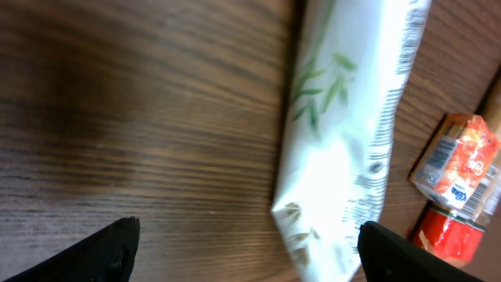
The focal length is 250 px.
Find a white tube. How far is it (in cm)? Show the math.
Location: (344, 134)
Edges: (285, 125), (392, 146)
Apparent span = sqrt((392 - 285)^2 + (146 - 125)^2) = 109 px
True span ≈ 5.5 cm
Depth = focal length * true span / apparent span = 250 * 5.5 / 109 = 12.6 cm
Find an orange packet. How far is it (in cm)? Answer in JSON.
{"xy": [462, 160], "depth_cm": 21.5}
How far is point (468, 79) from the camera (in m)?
0.235
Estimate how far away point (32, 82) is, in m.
0.086
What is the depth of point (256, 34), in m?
0.121
